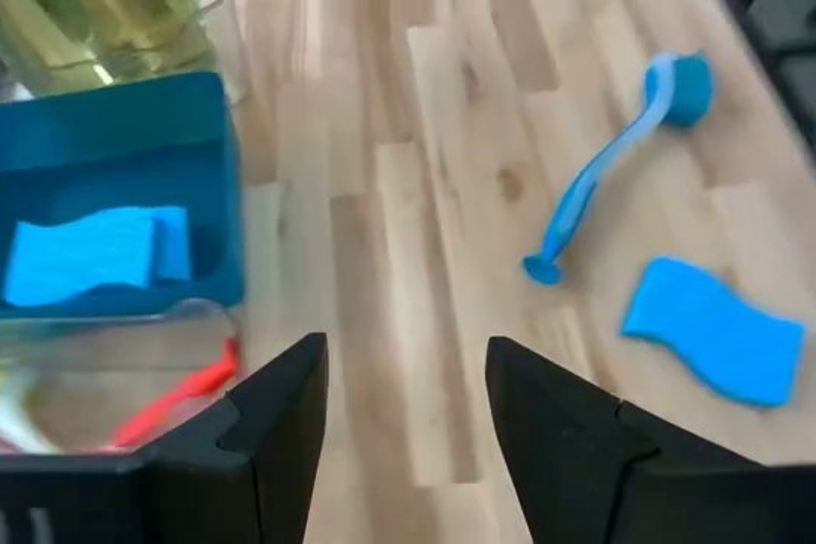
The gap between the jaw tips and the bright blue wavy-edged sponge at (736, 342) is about 32.4cm.
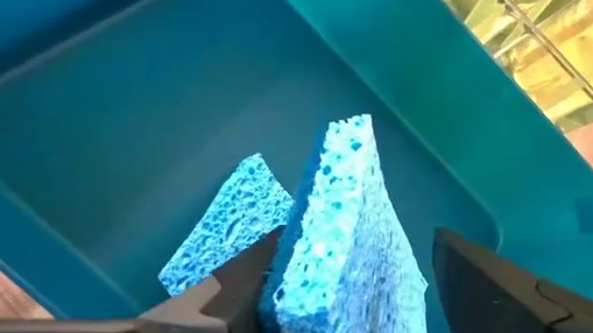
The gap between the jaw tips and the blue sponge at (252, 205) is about 7.8cm.
